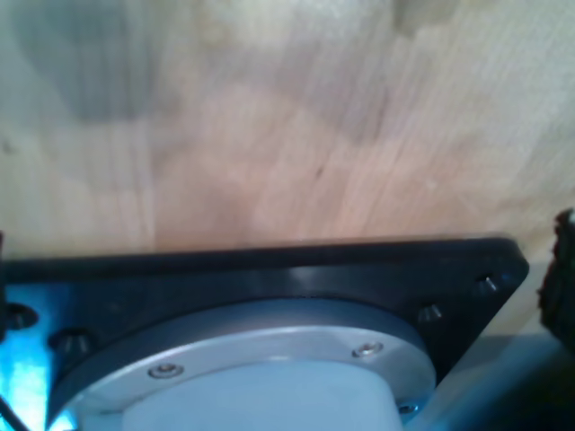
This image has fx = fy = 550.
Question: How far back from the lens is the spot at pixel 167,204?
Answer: 11.6 centimeters

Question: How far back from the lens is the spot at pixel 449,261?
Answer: 14.3 centimeters

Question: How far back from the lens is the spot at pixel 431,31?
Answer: 9.7 centimeters

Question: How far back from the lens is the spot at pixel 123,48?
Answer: 8.8 centimeters

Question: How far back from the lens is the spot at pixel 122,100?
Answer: 9.5 centimeters

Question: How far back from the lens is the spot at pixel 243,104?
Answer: 10.0 centimeters

